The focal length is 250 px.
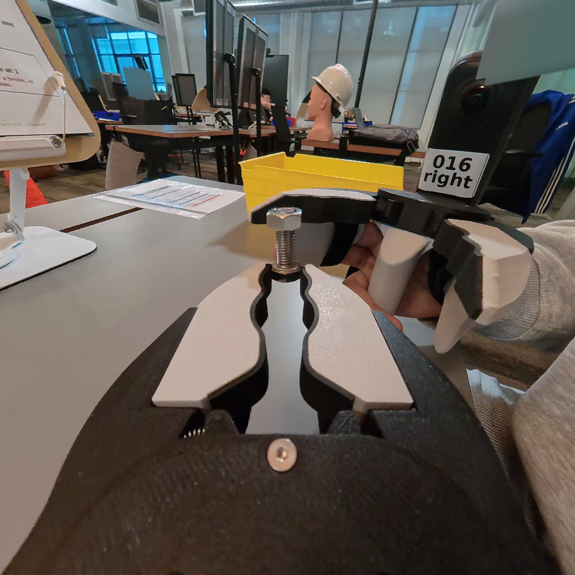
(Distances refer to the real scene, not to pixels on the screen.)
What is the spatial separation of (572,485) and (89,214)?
0.695 metres

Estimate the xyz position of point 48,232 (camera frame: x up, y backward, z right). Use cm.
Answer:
(8.8, -39.4, -38.0)

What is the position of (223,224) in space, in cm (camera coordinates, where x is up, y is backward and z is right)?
(12.1, -47.4, -12.1)

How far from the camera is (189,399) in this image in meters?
0.064

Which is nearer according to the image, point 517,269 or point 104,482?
point 104,482

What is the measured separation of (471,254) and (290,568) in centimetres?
10.2

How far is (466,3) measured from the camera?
4.225 meters

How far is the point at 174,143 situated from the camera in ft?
7.079

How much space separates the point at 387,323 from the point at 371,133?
5.639 ft

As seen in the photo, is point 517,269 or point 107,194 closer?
point 517,269

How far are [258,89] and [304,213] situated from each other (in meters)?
1.453

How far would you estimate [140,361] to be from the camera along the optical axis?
74 mm

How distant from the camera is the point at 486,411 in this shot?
0.250 meters

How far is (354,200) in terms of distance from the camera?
152mm

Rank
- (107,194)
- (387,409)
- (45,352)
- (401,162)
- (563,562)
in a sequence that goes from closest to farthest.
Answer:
(387,409) → (563,562) → (45,352) → (107,194) → (401,162)

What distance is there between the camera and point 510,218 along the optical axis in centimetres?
302.6

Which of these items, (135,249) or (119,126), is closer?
(135,249)

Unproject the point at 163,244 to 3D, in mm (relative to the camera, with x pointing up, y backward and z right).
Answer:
(68, -392, -196)

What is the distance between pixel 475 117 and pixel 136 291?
0.342 m

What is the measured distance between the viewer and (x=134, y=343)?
22.8 cm

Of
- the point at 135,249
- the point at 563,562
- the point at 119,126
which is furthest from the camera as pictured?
the point at 119,126

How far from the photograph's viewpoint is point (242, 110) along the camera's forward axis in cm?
377.9

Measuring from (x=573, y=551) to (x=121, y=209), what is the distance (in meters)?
0.693
